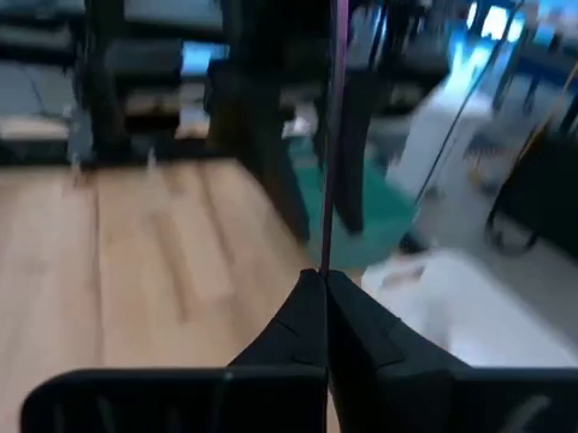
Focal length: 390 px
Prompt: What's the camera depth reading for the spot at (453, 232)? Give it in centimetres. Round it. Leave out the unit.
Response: 219

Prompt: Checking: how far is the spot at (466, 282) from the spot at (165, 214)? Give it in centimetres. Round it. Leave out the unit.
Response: 38

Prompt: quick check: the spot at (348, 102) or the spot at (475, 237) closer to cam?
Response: spot at (348, 102)

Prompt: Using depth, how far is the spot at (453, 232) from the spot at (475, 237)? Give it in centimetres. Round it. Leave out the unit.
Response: 13

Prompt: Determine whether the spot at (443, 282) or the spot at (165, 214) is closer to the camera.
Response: spot at (443, 282)

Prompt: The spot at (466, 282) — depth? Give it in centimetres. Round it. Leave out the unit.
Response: 41

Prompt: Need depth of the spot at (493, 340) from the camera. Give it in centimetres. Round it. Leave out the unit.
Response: 39

